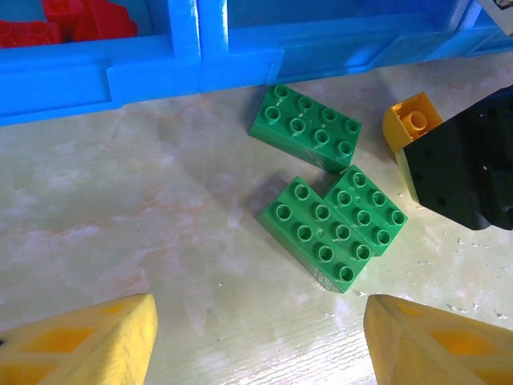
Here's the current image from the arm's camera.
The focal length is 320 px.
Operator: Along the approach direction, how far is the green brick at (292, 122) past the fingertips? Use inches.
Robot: The approach-axis offset between the TCP and the green brick at (292, 122) is 4.5 in.
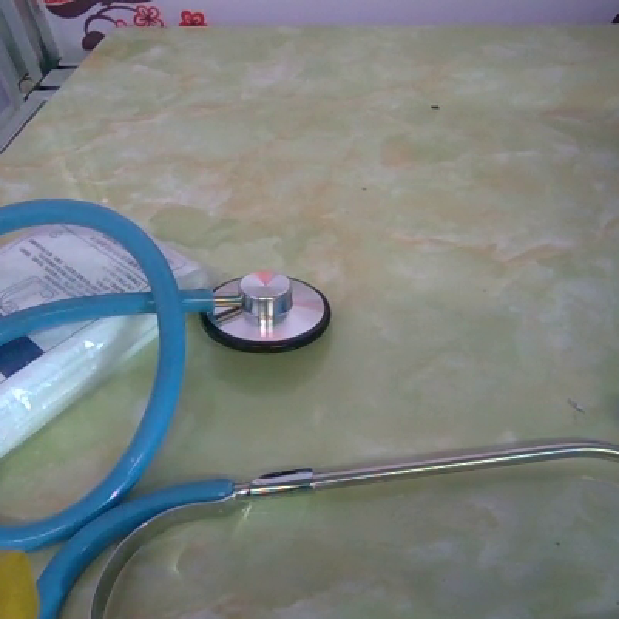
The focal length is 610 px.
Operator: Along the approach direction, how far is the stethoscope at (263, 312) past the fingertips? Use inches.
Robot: The approach-axis offset between the TCP and the stethoscope at (263, 312) is 4.7 in.
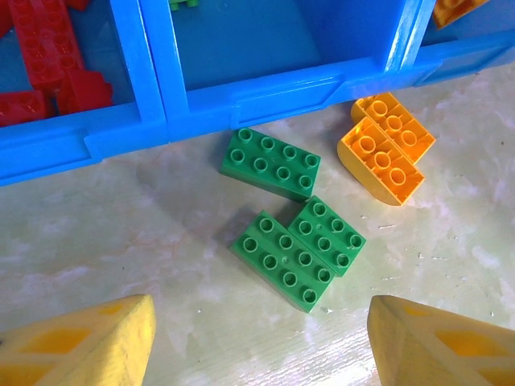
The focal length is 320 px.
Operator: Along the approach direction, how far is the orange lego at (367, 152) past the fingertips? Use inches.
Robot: The approach-axis offset between the TCP and the orange lego at (367, 152) is 5.8 in.
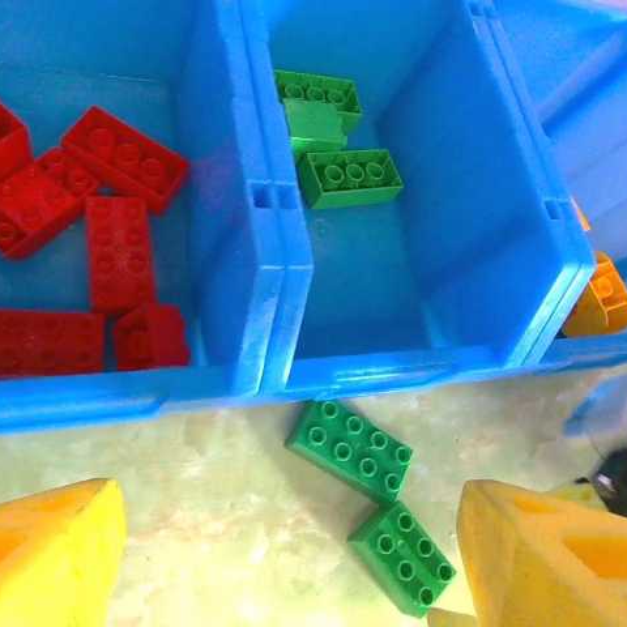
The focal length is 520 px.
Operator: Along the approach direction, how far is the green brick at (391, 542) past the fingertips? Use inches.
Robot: The approach-axis offset between the TCP and the green brick at (391, 542) is 4.0 in.
